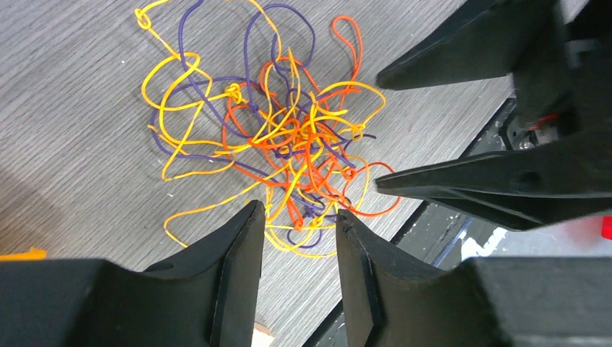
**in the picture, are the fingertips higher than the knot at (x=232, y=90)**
No

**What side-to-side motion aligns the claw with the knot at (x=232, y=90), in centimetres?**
Left by 4.5 cm

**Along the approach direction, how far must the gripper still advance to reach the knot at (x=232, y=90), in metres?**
0.091 m

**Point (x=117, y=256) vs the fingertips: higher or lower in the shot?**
Lower

